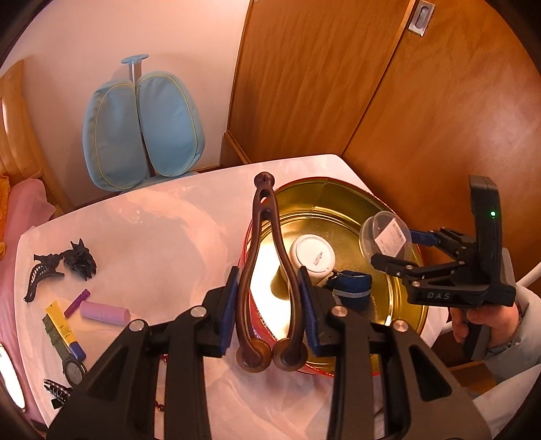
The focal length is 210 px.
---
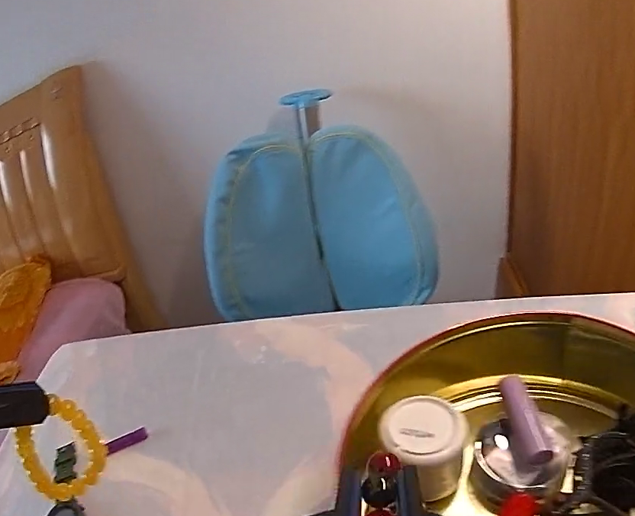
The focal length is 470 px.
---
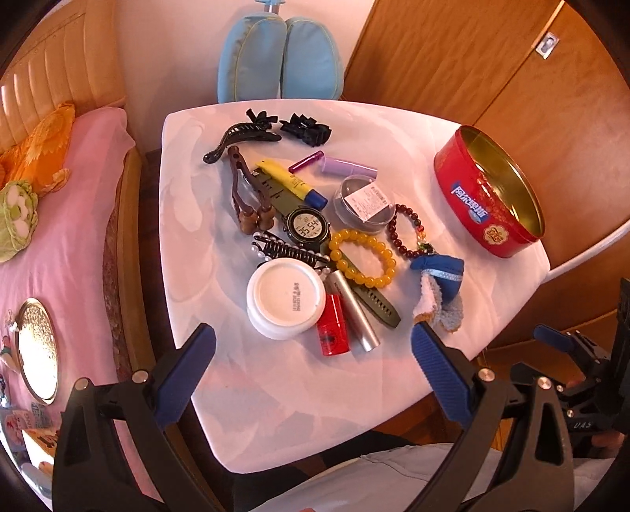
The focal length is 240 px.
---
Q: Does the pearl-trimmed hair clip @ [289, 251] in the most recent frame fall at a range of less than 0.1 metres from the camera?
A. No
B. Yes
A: A
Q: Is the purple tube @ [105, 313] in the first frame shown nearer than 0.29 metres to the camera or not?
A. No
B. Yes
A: B
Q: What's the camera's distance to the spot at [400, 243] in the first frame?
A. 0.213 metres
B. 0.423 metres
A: A
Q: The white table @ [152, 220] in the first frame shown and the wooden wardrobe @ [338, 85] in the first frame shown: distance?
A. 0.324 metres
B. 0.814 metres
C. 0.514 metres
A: C
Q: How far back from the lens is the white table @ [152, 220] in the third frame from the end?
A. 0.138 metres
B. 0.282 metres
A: B
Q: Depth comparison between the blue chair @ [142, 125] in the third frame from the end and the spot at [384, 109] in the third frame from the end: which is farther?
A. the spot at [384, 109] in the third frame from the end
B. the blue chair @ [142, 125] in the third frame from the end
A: B
